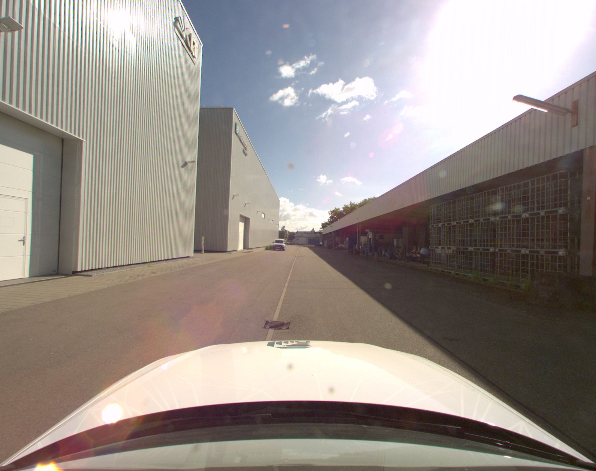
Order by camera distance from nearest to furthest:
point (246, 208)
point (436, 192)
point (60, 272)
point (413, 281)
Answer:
point (60, 272), point (413, 281), point (436, 192), point (246, 208)

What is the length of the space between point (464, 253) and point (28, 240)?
17441 mm

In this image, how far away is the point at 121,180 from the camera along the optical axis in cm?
1027

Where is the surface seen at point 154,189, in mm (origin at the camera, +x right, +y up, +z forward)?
(-7074, 2241, 12649)

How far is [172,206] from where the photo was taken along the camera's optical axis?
47.5 feet

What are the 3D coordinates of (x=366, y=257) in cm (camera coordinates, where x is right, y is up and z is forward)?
(654, -208, 2599)

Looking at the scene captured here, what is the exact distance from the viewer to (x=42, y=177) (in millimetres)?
7661

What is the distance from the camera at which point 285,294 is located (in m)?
8.03

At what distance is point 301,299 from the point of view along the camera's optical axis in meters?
7.19

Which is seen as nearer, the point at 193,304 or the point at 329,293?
the point at 193,304

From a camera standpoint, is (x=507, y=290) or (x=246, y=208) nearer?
(x=507, y=290)

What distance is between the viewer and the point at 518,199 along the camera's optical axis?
10149 mm

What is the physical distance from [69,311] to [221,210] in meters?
22.1

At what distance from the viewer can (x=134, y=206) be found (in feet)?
36.5

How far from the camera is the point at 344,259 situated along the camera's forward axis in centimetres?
2320

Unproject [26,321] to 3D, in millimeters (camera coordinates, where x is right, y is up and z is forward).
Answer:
(-4476, -1392, 4091)

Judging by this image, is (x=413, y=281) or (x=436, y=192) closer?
(x=413, y=281)

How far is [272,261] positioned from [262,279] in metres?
8.77

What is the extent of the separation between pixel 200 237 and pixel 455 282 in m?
22.4

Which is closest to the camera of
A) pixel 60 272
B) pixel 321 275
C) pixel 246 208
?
pixel 60 272

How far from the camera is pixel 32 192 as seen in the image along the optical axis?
736 cm

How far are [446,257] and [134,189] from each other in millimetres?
14980

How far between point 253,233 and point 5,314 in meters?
35.7
